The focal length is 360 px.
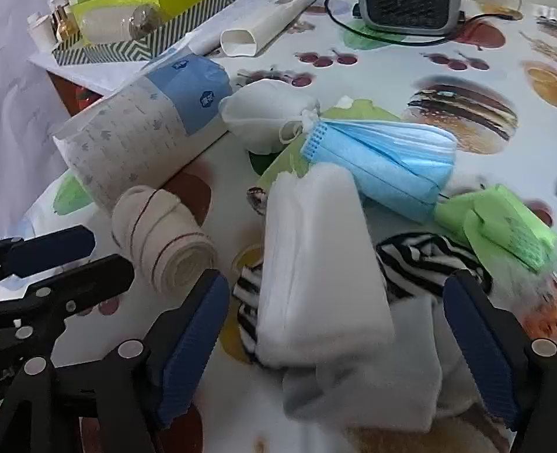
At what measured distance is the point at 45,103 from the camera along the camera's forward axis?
878 mm

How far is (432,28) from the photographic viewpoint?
326 millimetres

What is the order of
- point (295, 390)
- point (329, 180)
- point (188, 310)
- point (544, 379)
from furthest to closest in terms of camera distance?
point (329, 180) > point (295, 390) > point (188, 310) > point (544, 379)

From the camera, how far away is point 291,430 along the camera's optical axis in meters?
0.154

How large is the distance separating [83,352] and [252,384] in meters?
0.118

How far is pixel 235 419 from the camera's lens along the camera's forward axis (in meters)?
0.163

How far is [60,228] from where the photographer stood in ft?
0.902

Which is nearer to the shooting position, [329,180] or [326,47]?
[329,180]

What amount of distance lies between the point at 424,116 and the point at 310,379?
0.720 ft

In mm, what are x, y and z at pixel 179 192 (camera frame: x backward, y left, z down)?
(-268, 76, -25)

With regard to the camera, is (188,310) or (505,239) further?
(505,239)

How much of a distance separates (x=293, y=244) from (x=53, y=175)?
1.149 m

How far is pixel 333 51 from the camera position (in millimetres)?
351

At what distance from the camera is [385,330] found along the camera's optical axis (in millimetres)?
114

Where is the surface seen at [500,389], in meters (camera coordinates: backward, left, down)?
(-0.068, -0.051, 0.041)

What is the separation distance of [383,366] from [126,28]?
0.510 meters

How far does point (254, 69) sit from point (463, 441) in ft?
1.200

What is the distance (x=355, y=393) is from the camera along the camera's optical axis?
0.387 feet

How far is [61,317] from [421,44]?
1.301ft

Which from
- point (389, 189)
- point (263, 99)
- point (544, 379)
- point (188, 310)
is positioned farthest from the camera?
point (263, 99)

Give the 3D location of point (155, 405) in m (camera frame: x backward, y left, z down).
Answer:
(-0.071, 0.029, 0.041)

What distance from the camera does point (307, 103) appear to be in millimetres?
225

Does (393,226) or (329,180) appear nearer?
(329,180)
